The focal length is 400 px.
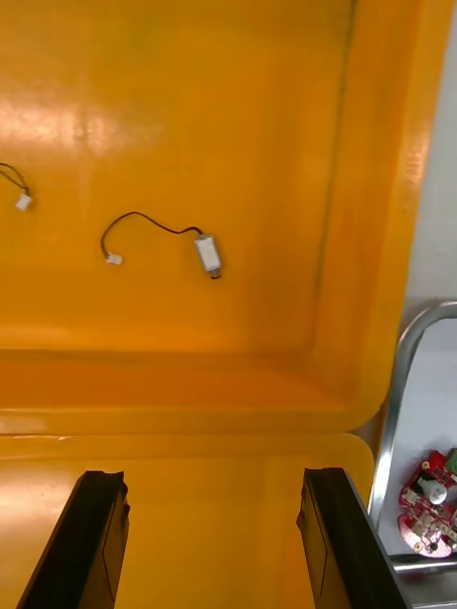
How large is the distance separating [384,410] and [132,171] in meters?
0.225

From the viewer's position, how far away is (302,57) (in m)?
0.231

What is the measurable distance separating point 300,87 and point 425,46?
0.075 meters

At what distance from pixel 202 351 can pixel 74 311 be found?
86 millimetres

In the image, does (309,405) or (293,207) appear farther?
(293,207)

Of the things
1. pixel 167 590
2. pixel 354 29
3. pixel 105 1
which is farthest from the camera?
pixel 167 590

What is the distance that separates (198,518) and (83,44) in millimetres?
322

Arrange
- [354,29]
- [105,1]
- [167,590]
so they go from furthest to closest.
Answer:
[167,590] → [354,29] → [105,1]

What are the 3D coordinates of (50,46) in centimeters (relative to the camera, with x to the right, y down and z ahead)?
(-9.7, -14.1, 20.9)

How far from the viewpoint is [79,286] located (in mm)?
243

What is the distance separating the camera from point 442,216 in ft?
0.889

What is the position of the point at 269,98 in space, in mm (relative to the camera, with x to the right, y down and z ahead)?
(24, -123, 233)

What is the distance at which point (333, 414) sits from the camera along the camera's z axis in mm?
218

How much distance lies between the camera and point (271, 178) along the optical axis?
0.805 feet

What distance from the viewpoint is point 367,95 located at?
21.5cm

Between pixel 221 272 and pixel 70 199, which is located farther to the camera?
pixel 221 272

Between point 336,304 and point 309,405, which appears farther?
point 336,304

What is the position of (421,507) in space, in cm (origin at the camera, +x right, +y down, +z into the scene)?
(15.0, 15.9, 31.2)

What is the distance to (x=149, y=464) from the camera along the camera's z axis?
28.1 centimetres

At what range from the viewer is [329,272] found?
25.5cm

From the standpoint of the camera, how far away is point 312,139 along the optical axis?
9.58 inches

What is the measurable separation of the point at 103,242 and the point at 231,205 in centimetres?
8.2
